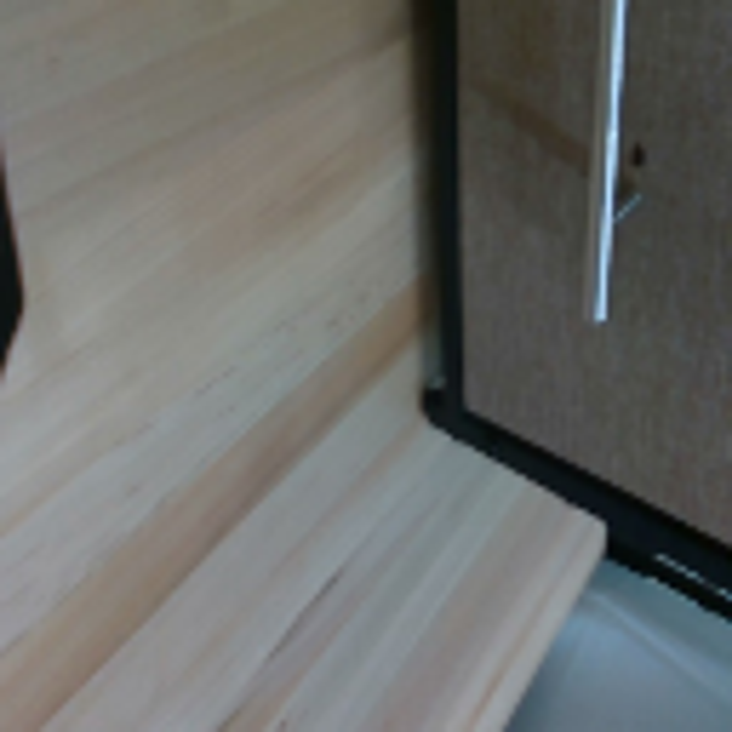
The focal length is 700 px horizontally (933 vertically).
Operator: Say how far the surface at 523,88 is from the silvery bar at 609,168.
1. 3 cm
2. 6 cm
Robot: 2
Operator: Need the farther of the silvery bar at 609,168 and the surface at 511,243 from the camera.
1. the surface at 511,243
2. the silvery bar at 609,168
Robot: 1
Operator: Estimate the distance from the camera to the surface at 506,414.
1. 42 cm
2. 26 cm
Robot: 1
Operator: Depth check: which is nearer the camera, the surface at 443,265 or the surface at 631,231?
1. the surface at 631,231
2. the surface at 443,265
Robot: 1
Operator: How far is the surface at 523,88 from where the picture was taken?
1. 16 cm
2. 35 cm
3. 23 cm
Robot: 2
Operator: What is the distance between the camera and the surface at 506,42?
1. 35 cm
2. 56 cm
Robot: 1
